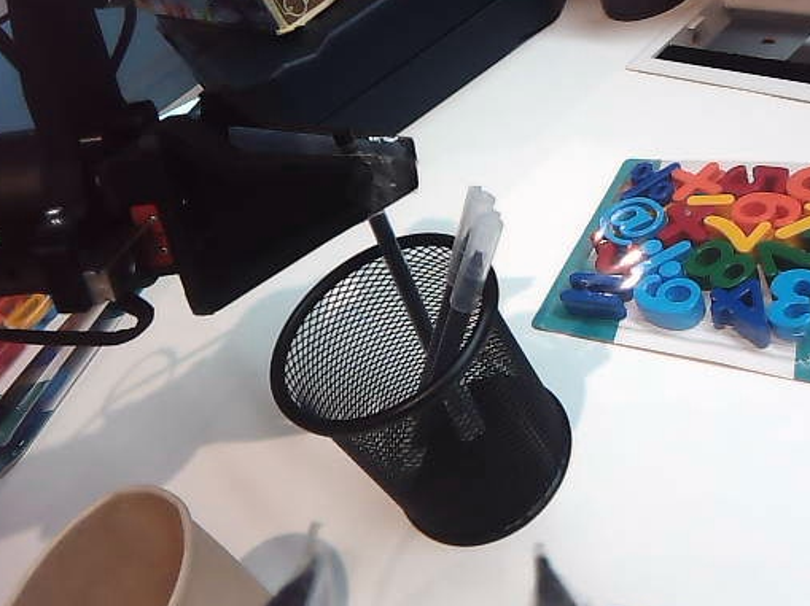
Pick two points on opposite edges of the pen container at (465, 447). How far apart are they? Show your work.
True span ≈ 12.7 cm
Opposite edges: (318, 284), (556, 486)
Span in the image = √((556 − 318)² + (486 − 284)²) = 312 px
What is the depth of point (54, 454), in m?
0.449
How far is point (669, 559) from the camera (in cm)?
26.5
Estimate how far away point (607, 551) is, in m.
0.276
